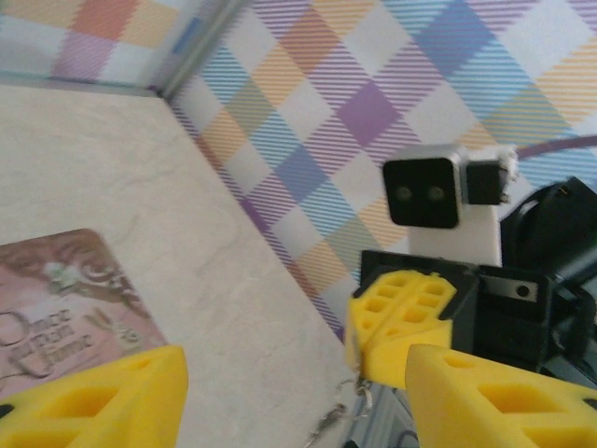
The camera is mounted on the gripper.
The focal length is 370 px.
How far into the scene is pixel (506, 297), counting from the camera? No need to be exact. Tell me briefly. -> The range from the camera to pixel (506, 297) is 19 centimetres.
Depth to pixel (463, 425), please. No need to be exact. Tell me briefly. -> Along the camera's viewing axis, pixel (463, 425) is 6 centimetres out.
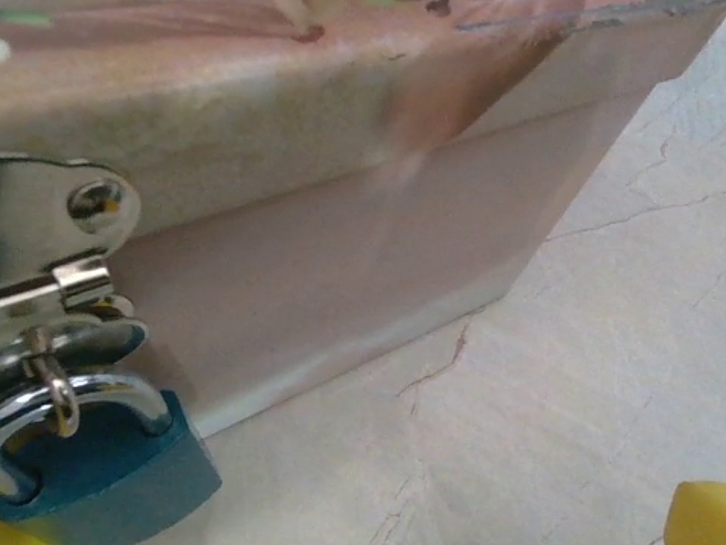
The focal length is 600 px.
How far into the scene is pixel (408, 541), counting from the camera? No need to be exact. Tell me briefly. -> The range from the camera to pixel (408, 541) is 11 centimetres.
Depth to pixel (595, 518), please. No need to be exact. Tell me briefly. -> Along the camera's viewing axis, pixel (595, 518) is 13 centimetres out.
